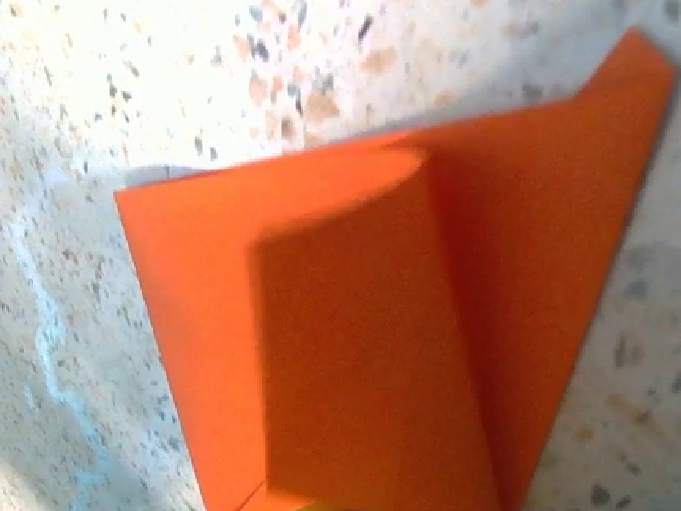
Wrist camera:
Input: What distance is pixel (5, 341) from the camera at? No need to be exact.
Output: I'd say 18 cm.
Input: Distance of pixel (525, 377) from the lens? No need to be exact.
Output: I'd estimate 6 cm.
Input: Range to pixel (95, 261)? No need to be exact.
Output: Close to 13 cm.
